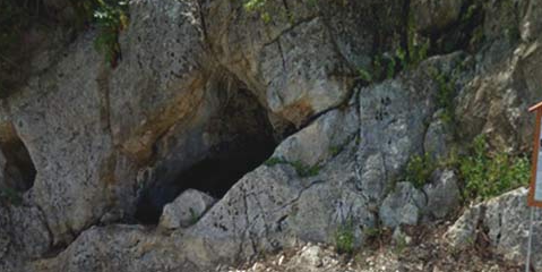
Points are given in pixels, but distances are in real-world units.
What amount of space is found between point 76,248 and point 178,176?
1855 millimetres

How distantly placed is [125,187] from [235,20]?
3.23m

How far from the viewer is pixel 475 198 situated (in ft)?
12.2

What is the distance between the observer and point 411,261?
367 cm

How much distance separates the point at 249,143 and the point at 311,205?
91.6 inches

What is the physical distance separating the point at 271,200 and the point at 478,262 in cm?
244

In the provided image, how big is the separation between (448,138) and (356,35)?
1899mm

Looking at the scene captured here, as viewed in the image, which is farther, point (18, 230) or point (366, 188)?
point (18, 230)

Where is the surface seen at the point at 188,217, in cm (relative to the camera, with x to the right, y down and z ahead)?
(-118, 117, 486)

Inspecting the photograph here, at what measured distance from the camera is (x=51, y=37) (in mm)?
5878

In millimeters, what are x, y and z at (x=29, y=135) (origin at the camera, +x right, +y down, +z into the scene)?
(-3901, -3, 5583)

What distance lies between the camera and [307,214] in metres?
4.29

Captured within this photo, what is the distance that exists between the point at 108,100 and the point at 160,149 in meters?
1.10

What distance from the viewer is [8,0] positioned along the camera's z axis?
18.1 ft

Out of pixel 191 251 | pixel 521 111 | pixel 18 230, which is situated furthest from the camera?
pixel 18 230

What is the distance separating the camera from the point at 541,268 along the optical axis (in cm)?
326

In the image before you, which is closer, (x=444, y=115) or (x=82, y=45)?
(x=444, y=115)

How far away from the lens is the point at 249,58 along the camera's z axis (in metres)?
5.12

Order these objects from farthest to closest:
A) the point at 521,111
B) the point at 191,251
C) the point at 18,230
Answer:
1. the point at 18,230
2. the point at 191,251
3. the point at 521,111

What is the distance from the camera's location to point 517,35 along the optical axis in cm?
402

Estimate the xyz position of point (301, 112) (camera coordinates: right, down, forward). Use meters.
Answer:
(0.44, -0.33, 4.86)

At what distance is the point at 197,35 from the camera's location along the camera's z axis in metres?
5.20
